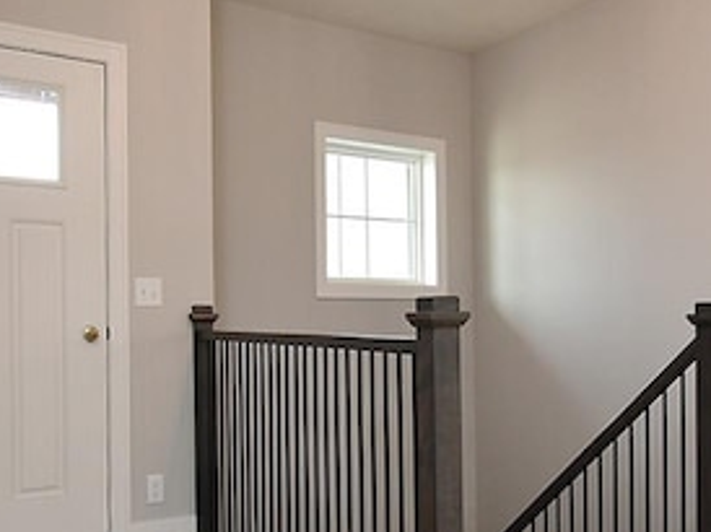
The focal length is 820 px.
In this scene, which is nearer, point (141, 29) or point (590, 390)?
point (141, 29)

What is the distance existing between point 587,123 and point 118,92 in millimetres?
2512

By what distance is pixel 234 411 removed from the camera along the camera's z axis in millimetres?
3600

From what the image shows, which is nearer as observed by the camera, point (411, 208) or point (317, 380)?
point (317, 380)

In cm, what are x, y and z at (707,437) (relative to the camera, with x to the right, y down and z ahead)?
(119, 58, 259)

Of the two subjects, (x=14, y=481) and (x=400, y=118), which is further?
(x=400, y=118)

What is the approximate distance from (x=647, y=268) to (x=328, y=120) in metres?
2.22

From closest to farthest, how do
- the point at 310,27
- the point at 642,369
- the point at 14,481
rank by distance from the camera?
1. the point at 14,481
2. the point at 642,369
3. the point at 310,27

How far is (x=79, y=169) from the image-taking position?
369cm

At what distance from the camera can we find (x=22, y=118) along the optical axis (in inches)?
143

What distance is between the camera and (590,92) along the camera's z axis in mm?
4621

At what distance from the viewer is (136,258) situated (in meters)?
3.77

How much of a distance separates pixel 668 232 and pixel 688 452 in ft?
3.70

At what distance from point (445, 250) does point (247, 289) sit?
1.41m

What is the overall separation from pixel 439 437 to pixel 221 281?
301 centimetres

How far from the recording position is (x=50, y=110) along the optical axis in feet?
12.0

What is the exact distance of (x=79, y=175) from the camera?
3.69m

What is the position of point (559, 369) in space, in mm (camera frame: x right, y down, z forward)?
(1247, 632, 4817)

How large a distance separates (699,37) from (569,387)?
210 cm

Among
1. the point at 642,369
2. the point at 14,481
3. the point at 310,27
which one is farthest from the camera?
the point at 310,27

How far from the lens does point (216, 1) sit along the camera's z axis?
4.96 m

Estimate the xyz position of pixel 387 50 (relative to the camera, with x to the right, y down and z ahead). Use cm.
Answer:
(24, -142, 548)

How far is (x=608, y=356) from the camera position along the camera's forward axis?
4444 millimetres
